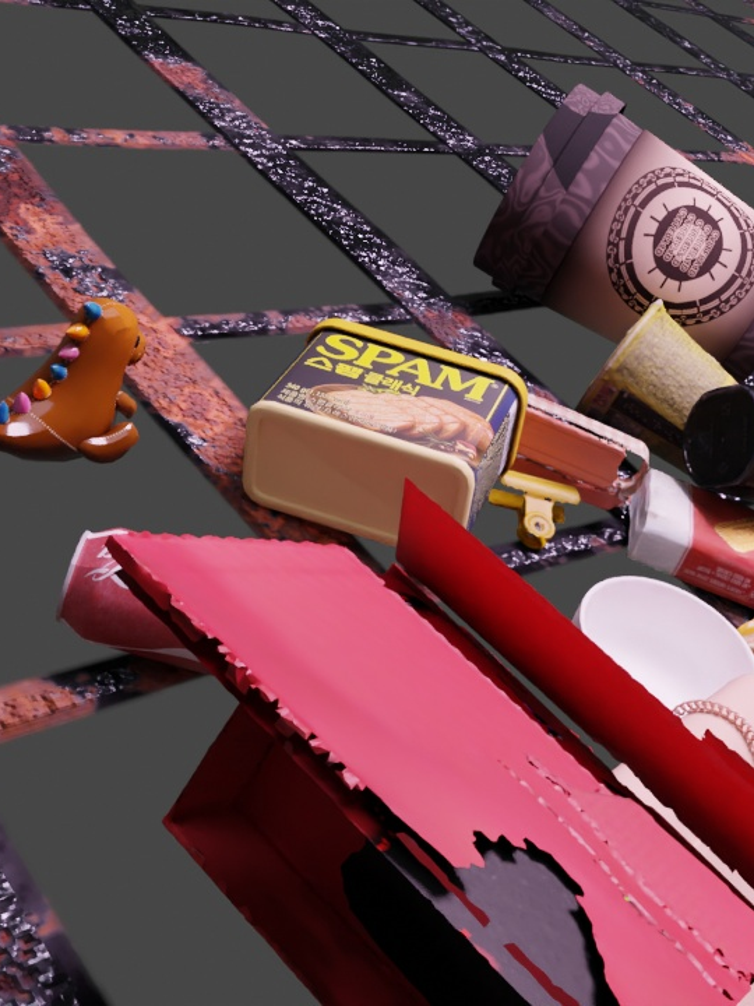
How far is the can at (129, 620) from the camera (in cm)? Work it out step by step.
Edge pixels: (119, 528), (197, 672)
Real size ≈ 7.5 cm
Apparent size = √((197 − 119)² + (672 − 528)²) = 164 px
Focal length ≈ 1280 px
Depth = focal length × real size ÷ apparent size = 1280 × 7.5 ÷ 164 = 58.5 cm
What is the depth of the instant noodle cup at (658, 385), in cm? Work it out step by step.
Edge pixels: (661, 301), (592, 417)
Real size ≈ 9.5 cm
Apparent size = √((661 − 592)² + (417 − 301)²) = 135 px
Depth = focal length × real size ÷ apparent size = 1280 × 9.5 ÷ 135 = 90.1 cm
